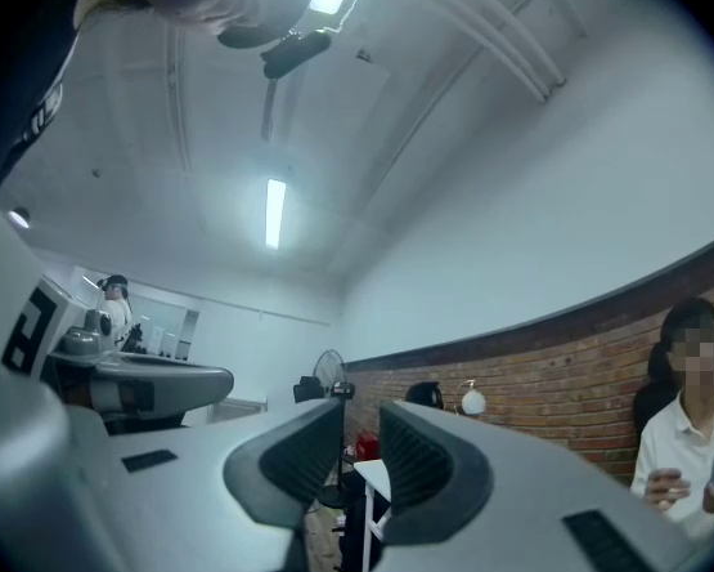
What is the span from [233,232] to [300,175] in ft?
5.649

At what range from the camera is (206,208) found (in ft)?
8.310

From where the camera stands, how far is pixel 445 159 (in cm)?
170.2

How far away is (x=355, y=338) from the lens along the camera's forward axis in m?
2.814

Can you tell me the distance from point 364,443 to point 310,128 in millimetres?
3330

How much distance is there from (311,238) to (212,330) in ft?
7.237

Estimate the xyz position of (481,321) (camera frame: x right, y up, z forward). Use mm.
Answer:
(765, -206, 1042)

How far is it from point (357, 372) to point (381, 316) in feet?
3.821

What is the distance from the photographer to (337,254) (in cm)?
333.7

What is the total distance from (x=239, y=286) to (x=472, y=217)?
3.533 m

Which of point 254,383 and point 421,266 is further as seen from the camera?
point 254,383

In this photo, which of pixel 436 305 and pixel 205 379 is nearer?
pixel 205 379

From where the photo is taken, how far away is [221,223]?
2.832m

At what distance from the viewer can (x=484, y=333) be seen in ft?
3.299

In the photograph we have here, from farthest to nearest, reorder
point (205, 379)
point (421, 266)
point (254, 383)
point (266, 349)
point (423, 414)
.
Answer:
1. point (266, 349)
2. point (254, 383)
3. point (421, 266)
4. point (205, 379)
5. point (423, 414)

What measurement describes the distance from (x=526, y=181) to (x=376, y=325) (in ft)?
6.585

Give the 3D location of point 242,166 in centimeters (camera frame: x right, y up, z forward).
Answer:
(-140.8, 149.2, 203.1)

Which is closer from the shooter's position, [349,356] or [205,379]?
[205,379]

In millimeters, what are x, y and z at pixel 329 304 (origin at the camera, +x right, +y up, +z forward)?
(-527, -359, 3716)

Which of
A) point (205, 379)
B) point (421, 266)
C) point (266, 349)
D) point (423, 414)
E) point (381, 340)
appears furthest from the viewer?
point (266, 349)

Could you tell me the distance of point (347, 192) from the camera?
2353mm

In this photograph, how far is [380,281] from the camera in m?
2.509

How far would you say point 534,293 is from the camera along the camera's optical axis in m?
0.778
